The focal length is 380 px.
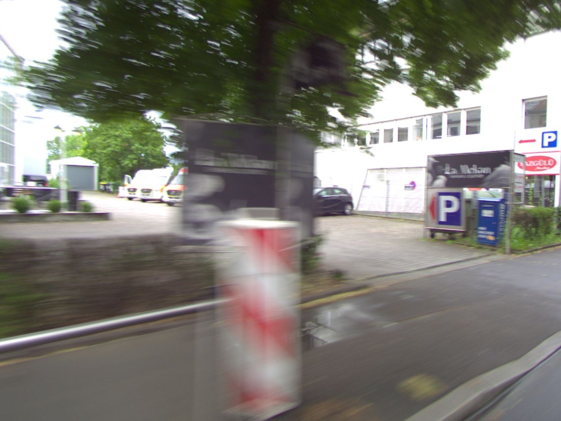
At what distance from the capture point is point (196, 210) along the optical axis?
4706 mm

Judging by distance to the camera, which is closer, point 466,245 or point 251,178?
point 251,178

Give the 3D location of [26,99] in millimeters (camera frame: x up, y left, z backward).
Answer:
(1340, 3155, -4940)

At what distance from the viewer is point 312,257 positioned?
7540 mm

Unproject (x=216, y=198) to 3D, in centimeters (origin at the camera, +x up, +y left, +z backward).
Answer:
(15, 77, -468)

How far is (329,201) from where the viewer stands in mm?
18288

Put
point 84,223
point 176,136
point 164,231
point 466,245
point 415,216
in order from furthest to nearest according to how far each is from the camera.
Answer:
point 415,216
point 84,223
point 466,245
point 176,136
point 164,231

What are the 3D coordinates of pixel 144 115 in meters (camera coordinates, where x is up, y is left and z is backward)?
(1.40, 2.08, -5.98)

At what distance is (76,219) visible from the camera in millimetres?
13435

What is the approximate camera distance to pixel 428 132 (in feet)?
77.5

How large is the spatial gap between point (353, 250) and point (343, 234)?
2902 mm

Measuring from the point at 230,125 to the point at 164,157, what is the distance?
0.85 m

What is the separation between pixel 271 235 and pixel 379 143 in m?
23.5

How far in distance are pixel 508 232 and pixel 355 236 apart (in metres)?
4.20

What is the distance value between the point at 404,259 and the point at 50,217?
1134 centimetres

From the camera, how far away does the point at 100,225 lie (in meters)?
12.8

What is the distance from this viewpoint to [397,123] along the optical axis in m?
28.3

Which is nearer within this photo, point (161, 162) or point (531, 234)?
point (161, 162)

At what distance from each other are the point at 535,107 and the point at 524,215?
15770mm

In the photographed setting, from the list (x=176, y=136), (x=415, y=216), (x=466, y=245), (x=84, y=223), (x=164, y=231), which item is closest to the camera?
(x=164, y=231)

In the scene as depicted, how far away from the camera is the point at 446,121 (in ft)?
74.6

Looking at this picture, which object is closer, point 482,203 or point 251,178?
point 251,178

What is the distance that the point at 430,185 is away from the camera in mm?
11003
